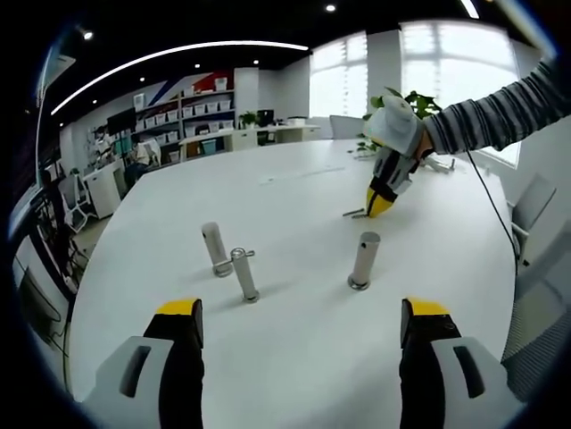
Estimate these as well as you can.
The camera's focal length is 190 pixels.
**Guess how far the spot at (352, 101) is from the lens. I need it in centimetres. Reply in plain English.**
The distance from the camera to the spot at (352, 101) is 287.2 centimetres.

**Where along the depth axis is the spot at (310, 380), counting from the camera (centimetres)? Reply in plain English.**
Looking through the camera, the spot at (310, 380) is about 10.9 centimetres away.

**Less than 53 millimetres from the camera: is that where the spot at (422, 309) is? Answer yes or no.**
No.

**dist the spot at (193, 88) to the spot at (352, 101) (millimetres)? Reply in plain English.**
The spot at (193, 88) and the spot at (352, 101) are 3999 millimetres apart.

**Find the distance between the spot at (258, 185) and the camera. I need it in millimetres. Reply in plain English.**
The spot at (258, 185) has a depth from the camera of 467 millimetres.

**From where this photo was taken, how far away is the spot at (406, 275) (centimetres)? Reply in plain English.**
Looking through the camera, the spot at (406, 275) is about 20.1 centimetres away.

